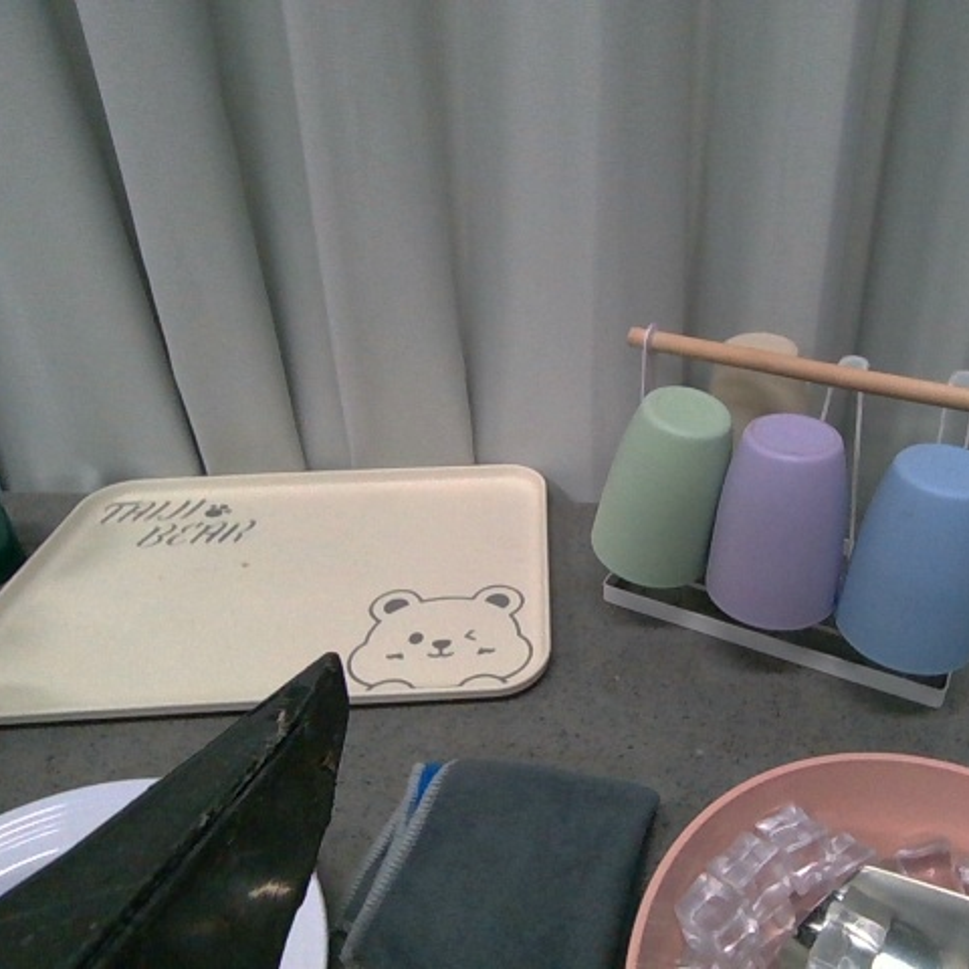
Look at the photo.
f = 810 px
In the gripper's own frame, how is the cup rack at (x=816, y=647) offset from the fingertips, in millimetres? right by 128 millimetres, down by 261 millimetres, forward by 308 millimetres
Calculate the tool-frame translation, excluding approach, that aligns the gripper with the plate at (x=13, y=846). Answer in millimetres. left by 280 millimetres, down by 260 millimetres
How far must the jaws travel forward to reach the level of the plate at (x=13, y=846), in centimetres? 16.3 centimetres
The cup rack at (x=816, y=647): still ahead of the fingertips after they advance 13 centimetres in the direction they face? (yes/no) yes
